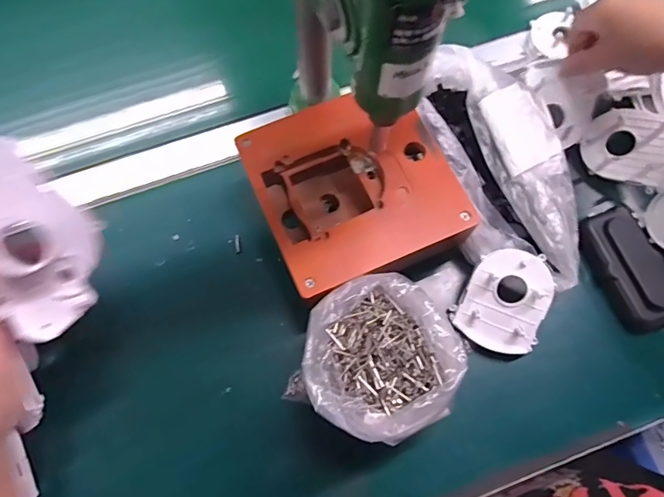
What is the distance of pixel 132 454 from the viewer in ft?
1.202

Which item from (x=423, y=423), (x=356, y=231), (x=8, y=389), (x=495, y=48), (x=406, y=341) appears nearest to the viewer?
(x=8, y=389)

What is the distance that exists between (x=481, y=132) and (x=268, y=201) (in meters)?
0.205

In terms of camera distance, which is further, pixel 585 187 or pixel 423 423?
pixel 585 187

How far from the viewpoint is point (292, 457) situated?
1.249ft

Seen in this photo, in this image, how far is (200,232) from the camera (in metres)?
0.432

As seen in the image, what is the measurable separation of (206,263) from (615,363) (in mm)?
361

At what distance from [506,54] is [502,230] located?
22.6 centimetres

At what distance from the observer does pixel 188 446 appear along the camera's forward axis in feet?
1.237

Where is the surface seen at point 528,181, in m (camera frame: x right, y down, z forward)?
(0.170, -0.058, 0.407)

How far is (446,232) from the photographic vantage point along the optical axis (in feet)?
1.186

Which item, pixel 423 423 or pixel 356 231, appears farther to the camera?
pixel 356 231

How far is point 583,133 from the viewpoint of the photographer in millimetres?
439

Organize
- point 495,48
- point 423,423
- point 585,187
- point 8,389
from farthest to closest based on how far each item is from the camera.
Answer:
1. point 495,48
2. point 585,187
3. point 423,423
4. point 8,389

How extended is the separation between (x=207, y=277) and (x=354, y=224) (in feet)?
0.474

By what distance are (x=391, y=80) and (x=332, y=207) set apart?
169mm

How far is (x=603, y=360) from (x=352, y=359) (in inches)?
8.92

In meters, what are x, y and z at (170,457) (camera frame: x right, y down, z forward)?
(-0.130, 0.168, 0.371)

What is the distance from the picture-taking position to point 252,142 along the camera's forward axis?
387mm

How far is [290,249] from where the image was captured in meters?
0.354

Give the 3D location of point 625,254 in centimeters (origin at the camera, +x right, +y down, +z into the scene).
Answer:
(24.8, 0.5, 39.7)

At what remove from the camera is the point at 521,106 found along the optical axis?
42.0 centimetres

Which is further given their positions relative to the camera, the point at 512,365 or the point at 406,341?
the point at 512,365
